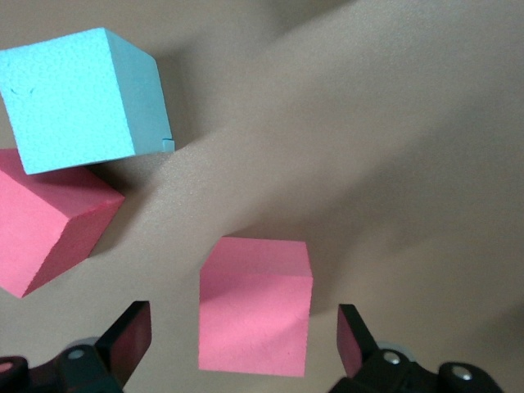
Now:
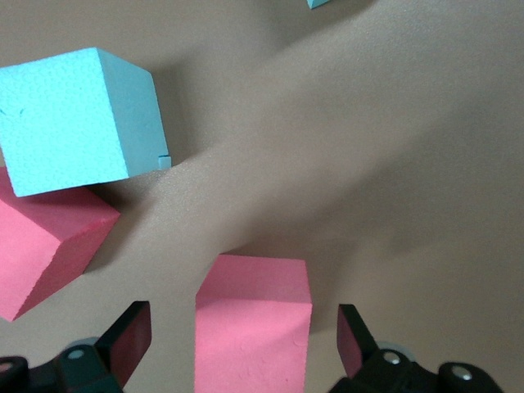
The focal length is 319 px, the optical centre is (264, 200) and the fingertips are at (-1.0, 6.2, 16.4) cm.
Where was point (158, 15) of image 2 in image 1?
[161, 1]
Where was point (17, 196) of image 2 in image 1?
[27, 173]
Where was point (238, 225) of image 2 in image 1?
[240, 207]
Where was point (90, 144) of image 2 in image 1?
[98, 122]
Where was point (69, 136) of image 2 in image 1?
[77, 114]
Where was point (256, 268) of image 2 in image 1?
[259, 249]
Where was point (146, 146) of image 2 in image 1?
[151, 127]
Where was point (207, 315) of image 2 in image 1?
[211, 291]
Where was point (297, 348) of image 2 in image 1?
[298, 321]
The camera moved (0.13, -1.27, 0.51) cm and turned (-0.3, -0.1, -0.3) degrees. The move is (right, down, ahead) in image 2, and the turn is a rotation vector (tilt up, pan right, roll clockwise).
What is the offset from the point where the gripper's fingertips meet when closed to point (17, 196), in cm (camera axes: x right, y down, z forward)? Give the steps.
In image 1: (27, 173)
Lens distortion: small
Without the rotation = (27, 173) rotated by (0.3, 0.1, 0.3) degrees = (28, 170)
Parallax in y = 170 − 196 = -26 px
Pixels from centre = 170 − 200 = -30 px
Depth = (focal length × move down − pixels from centre × move ahead) / parallax = (319 × (-1.27) − (-30) × 0.51) / (-26) = (-405.13 − (-15.3)) / (-26) = -389.83 / (-26) = 15.0 cm
Right of the camera ≈ -11.8 cm
Down from the camera ≈ -0.2 cm
Offset = (right, down, depth) − fingertips = (-11.8, -0.2, 15.0) − (-1.0, 6.2, 16.4) = (-10.8, -6.4, -1.4) cm
Would the fingertips close on that exact spot? no
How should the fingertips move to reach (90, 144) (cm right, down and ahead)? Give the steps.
In image 1: (98, 122)
Lens distortion: small
Without the rotation = (98, 122) rotated by (0.3, 0.1, 0.3) degrees = (99, 119)
Parallax in y = 119 − 144 = -25 px
Pixels from centre = 119 − 200 = -81 px
Depth = (focal length × move down − pixels from centre × move ahead) / parallax = (319 × (-1.27) − (-81) × 0.51) / (-25) = (-405.13 − (-41.31)) / (-25) = -363.82 / (-25) = 14.6 cm
Right of the camera = (x − centre x) × depth / focal length = (90 − 264) × 14.6 / 319 = -8.0 cm
Down from the camera = (y − centre y) × depth / focal length = (144 − 200) × 14.6 / 319 = -2.6 cm
Offset = (right, down, depth) − fingertips = (-8.0, -2.6, 14.6) − (-1.0, 6.2, 16.4) = (-7.0, -8.8, -1.8) cm
Would the fingertips close on that exact spot? no
